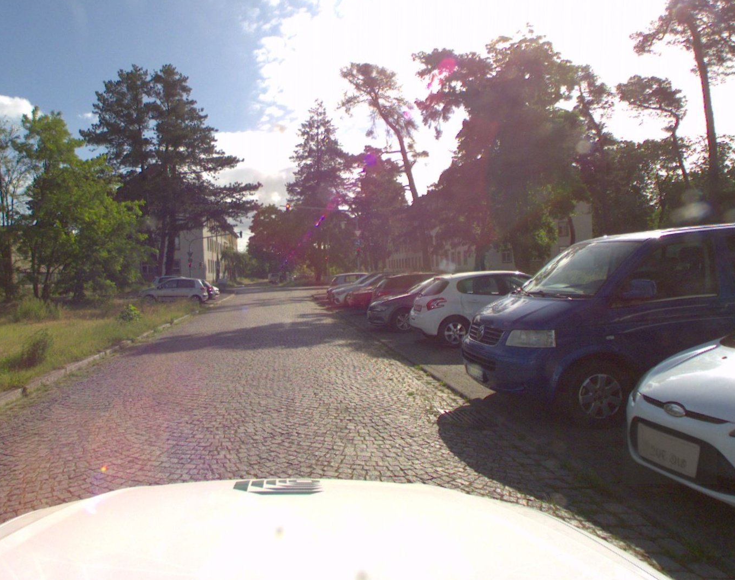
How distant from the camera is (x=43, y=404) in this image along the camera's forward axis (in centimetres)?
629

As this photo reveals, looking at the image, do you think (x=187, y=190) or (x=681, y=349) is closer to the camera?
(x=681, y=349)

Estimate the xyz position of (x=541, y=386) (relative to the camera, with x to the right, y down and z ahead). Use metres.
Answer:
(1.64, 0.94, 5.66)

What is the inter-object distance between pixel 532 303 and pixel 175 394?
437 centimetres

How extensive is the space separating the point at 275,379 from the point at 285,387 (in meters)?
0.65

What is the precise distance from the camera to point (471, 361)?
255 inches

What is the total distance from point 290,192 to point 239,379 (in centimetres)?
6419

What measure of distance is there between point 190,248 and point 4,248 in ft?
171

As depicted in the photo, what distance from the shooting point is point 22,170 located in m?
22.5

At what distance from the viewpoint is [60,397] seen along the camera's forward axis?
257 inches

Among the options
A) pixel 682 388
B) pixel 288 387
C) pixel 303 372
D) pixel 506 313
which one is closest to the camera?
pixel 682 388

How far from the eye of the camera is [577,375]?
18.6 ft

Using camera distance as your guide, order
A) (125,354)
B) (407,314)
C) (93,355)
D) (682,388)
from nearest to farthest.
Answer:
(682,388), (93,355), (125,354), (407,314)

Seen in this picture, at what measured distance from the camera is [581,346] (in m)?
5.63

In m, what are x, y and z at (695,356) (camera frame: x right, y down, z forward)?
(2.33, 0.48, 4.42)

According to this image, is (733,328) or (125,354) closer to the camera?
(733,328)

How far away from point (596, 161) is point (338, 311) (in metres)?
54.0

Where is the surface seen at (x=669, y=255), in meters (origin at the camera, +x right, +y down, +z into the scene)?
(3.44, -0.41, 7.00)

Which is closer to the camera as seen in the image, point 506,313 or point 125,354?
point 506,313

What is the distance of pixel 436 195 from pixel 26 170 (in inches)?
827

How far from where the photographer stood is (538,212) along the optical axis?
134 feet

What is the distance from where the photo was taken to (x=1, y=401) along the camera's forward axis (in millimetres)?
6211

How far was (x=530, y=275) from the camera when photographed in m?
7.14
